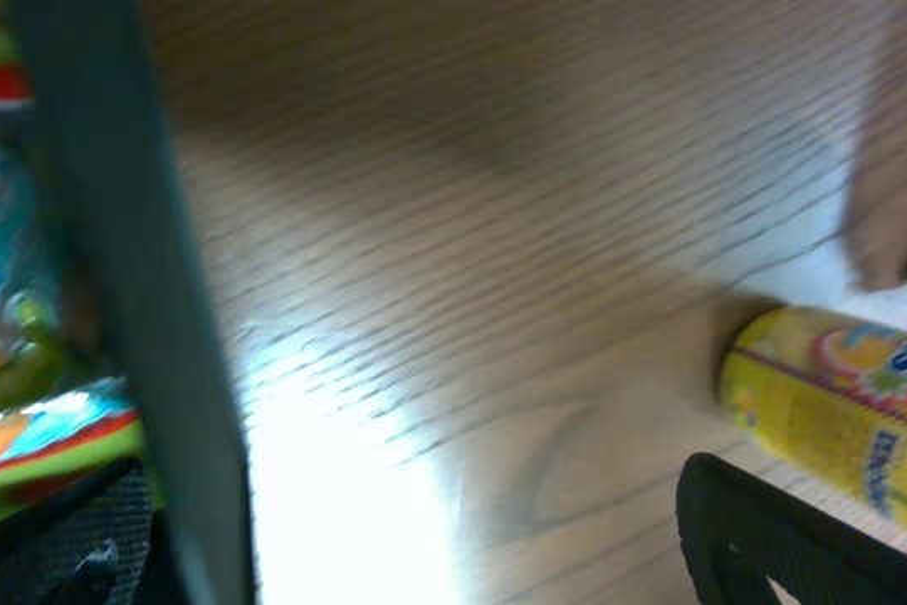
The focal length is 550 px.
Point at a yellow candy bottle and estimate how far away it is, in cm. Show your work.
Position in the image: (835, 378)
Edge pixels: (821, 477), (905, 332)
Size in pixels = sqrt((905 - 821)**2 + (477 - 332)**2) = 168 px
Physical size ~ 5.3 cm
Depth = focal length * physical size / size in pixels = 550 * 5.3 / 168 = 17.4 cm
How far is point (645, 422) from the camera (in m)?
0.207
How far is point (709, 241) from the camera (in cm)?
19.3
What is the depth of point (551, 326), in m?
0.183
